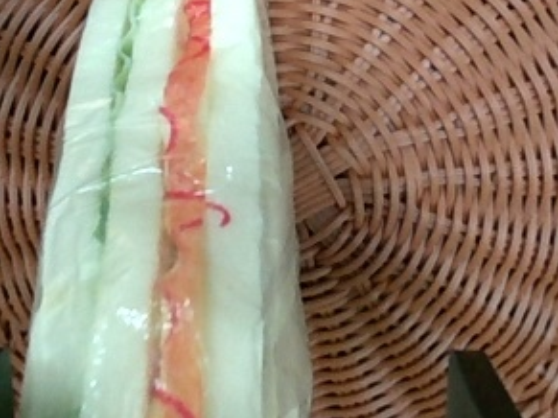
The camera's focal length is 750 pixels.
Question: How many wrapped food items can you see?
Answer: You can see one wrapped food item.

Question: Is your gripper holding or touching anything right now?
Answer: No, your gripper doesn't appear to be holding or touching anything.

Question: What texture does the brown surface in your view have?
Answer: A woven wicker texture

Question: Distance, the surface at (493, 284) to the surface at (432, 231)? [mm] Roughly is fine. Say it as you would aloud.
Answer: twenty-seven millimetres

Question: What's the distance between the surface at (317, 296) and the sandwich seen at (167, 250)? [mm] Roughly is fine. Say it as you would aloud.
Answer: one hundred four millimetres

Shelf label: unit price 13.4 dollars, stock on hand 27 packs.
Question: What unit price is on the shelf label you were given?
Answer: The unit price is 13.4 dollars.

